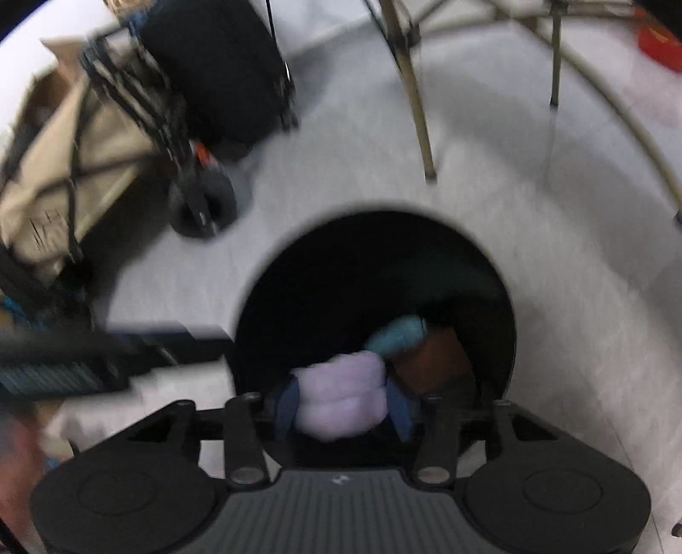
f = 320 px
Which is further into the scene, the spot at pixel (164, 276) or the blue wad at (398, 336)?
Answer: spot at pixel (164, 276)
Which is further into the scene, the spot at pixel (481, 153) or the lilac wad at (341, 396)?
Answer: spot at pixel (481, 153)
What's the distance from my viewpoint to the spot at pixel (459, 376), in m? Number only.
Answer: 0.40
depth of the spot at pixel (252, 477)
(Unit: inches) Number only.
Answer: 2
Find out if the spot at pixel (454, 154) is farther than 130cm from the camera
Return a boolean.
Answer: false
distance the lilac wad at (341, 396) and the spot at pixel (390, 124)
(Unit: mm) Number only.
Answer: 731
